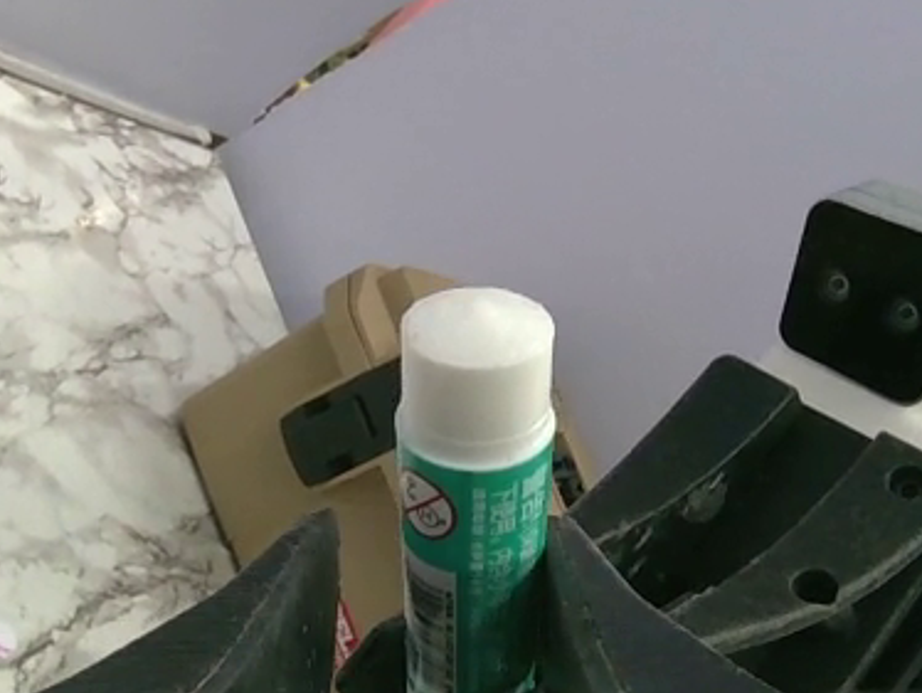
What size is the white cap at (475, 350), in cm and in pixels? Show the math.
Actual span ≈ 2.0 cm
Edge pixels: (475, 289), (475, 459)
Span in pixels = 459 − 289 = 170 px
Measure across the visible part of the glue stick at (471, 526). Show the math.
Actual span ≈ 1.8 cm
Edge pixels: (403, 526), (546, 526)
Span in pixels = 546 − 403 = 143 px
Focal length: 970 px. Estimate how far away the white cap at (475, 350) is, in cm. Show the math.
Depth = focal length × actual span ÷ span in pixels = 970 × 2.0 ÷ 170 = 11.4 cm
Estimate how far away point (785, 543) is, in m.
0.184
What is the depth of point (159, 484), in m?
0.649
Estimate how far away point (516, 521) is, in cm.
11.9
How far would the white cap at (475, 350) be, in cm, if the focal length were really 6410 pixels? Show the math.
Depth = focal length × actual span ÷ span in pixels = 6410 × 2.0 ÷ 170 = 75.4 cm
